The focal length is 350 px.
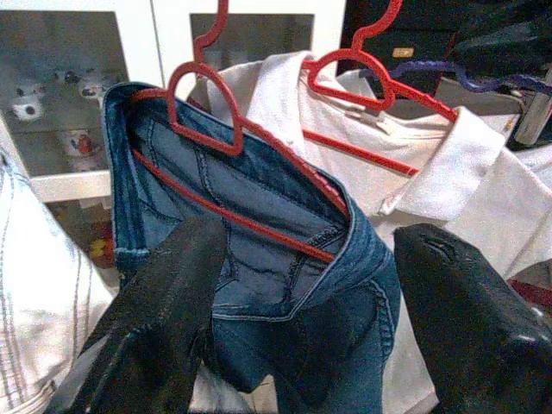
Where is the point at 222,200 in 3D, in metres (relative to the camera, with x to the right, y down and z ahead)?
(-0.049, -0.005, 0.303)

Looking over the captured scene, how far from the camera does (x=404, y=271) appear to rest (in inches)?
3.76

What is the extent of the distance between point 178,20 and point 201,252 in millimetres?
694

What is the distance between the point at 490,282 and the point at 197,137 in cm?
25.9

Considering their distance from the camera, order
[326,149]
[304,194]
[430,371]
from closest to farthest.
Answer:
1. [430,371]
2. [304,194]
3. [326,149]

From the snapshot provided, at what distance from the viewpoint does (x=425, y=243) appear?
0.284 feet

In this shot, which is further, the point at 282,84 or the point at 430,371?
the point at 282,84

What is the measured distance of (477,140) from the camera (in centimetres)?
25.4

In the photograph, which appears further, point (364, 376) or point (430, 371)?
point (364, 376)

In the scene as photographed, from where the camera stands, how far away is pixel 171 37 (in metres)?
0.666

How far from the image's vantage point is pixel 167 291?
2.62 inches

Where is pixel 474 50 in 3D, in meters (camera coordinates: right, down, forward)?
(0.132, -0.106, 0.237)

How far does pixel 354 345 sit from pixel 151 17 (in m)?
0.649

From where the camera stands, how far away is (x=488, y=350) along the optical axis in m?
0.061

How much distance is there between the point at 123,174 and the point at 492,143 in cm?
31.7

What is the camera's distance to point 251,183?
28.0cm

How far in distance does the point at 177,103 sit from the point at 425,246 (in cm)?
26.3

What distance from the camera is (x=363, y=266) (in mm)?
218

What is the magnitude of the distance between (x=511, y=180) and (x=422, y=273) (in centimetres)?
22.7

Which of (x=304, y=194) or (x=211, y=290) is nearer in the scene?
(x=211, y=290)

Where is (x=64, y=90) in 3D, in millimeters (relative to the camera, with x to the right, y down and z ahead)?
(-498, -266, 805)

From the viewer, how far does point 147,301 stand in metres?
0.065

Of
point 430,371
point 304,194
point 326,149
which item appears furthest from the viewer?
point 326,149
